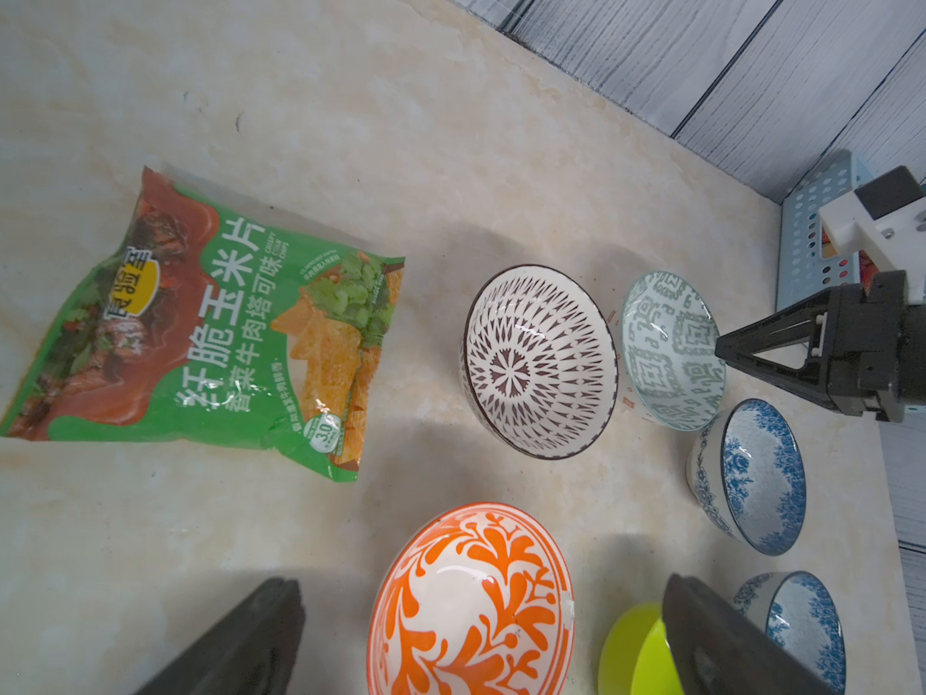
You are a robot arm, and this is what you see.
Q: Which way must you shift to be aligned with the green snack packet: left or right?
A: left
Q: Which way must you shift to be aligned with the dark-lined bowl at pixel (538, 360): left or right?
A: right
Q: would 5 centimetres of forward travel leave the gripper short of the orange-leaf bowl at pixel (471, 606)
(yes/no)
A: Yes
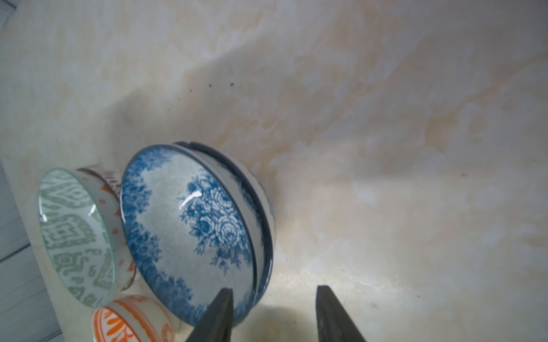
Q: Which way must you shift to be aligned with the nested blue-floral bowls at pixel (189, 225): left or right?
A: left
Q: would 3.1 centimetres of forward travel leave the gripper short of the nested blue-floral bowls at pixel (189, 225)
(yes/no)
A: Yes
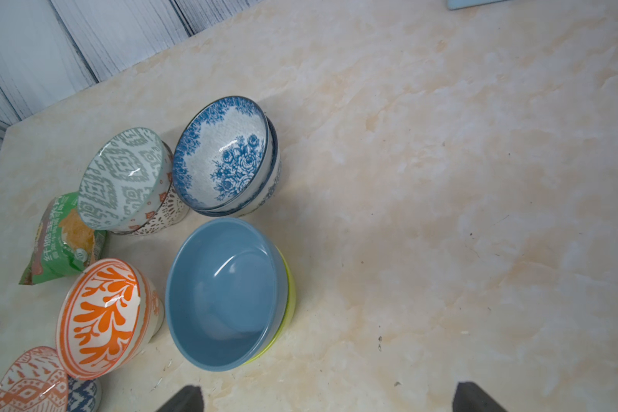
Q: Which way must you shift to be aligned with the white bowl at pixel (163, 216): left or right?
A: left
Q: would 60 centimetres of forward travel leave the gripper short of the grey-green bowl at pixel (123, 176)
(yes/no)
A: No
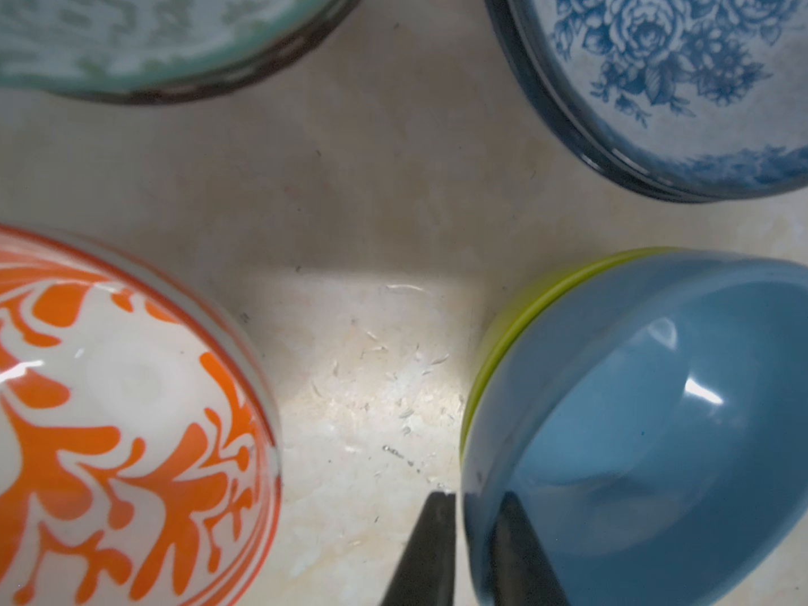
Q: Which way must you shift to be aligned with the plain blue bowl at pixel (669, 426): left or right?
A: right
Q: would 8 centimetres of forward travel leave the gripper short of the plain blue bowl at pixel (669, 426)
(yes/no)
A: No
